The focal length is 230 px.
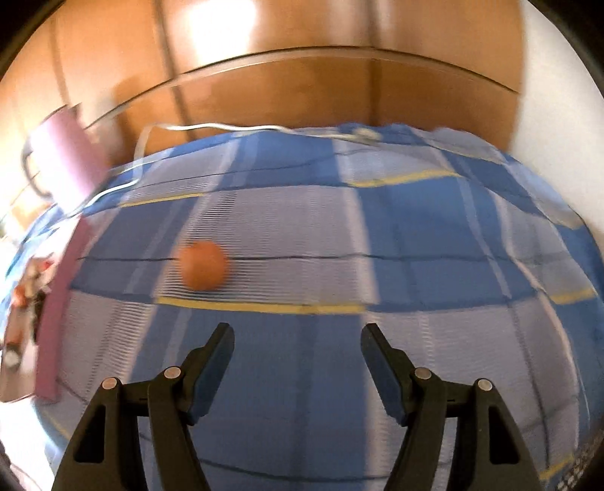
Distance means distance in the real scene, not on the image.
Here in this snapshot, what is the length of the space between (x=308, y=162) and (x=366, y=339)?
0.242 meters

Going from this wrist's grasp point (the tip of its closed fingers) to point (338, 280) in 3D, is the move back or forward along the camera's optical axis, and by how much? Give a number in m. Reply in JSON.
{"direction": "forward", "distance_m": 0.039}

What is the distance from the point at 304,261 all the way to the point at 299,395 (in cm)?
10.1

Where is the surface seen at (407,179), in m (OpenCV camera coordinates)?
(0.122, -0.093, 0.224)

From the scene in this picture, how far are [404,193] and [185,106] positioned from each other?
45.5 centimetres

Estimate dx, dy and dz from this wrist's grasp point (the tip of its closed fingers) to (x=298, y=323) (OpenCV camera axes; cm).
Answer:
(-0.1, 0.3, 2.0)

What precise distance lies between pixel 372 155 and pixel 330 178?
0.194 ft

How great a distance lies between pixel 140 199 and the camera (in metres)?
0.288

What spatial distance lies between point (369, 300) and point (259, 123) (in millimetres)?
412

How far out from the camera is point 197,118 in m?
0.388

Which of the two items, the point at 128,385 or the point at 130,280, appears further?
the point at 130,280

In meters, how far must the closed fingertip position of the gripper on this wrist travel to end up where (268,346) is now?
0.027

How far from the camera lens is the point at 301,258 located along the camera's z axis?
0.610 feet

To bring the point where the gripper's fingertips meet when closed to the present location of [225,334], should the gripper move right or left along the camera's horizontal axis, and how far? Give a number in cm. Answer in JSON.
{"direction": "left", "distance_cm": 3.4}

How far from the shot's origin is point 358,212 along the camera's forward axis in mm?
216

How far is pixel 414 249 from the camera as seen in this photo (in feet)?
0.592

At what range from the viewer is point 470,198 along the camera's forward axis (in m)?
0.190

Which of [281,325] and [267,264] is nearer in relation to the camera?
[281,325]

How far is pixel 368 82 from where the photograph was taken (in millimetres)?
321

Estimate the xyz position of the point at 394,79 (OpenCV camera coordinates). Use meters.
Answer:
(0.182, -0.346, 0.305)

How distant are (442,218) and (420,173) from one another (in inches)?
2.28

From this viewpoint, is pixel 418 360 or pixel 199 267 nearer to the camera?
pixel 418 360

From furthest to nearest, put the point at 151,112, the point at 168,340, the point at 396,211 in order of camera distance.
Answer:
the point at 151,112, the point at 396,211, the point at 168,340

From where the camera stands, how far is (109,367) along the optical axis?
0.414 feet

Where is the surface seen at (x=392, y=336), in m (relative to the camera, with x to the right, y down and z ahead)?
(0.061, 0.046, 0.135)

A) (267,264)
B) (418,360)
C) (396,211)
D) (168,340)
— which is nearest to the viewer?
(418,360)

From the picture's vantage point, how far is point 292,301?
6.32 inches
